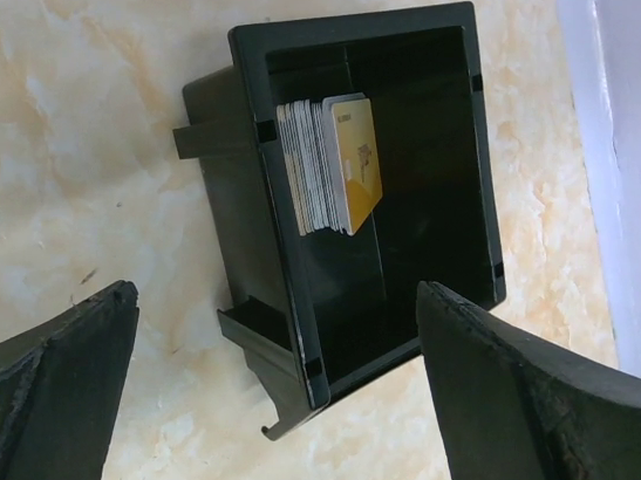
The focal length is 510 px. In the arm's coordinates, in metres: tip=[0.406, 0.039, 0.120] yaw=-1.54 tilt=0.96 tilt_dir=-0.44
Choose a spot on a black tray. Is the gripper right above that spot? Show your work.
Black tray: pixel (355, 25)
Where the gripper would land: (155, 257)
Error right in the picture ≈ 0.047 m
Error up in the picture ≈ 0.091 m
Picture right, in the arm's axes = (cos(yaw), sin(yaw)) = (cos(-1.54), sin(-1.54)) = (0.031, -1.000)
Picture up, in the arm's axes = (-sin(yaw), cos(yaw)) = (1.000, 0.031)
Move = error right × picture right + error up × picture up = 0.047 × (0.031, -1.000) + 0.091 × (1.000, 0.031) = (0.092, -0.044) m
Target = tip + move = (0.406, 0.039) + (0.092, -0.044) = (0.498, -0.005) m
Length of the move = √(0.092² + (-0.044)²) = 0.102 m
Lined up (within 0.02 m)? 0.102 ≥ 0.02, so no
